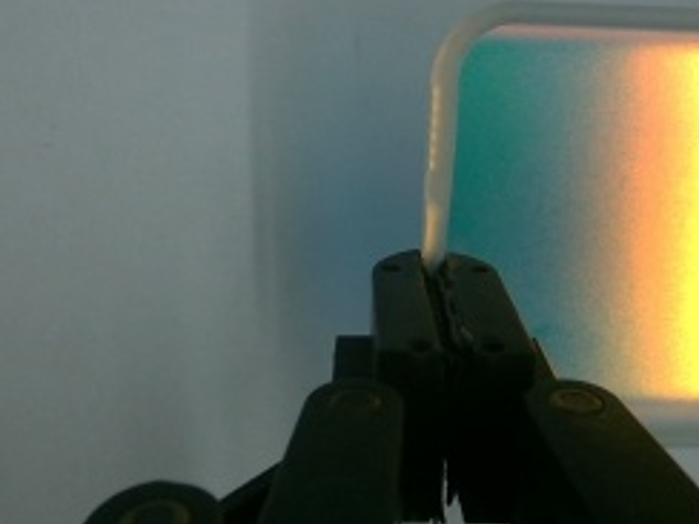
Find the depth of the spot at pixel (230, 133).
The spot at pixel (230, 133) sits about 13.6 centimetres away.

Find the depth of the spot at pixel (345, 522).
The spot at pixel (345, 522) sits about 5.1 centimetres away.

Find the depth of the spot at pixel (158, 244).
The spot at pixel (158, 244) sits about 13.4 centimetres away.

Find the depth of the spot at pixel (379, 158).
The spot at pixel (379, 158) sits about 14.4 centimetres away.

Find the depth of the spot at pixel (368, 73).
The spot at pixel (368, 73) sits about 14.1 centimetres away.

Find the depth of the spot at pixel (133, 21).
The spot at pixel (133, 21) sits about 12.9 centimetres away.

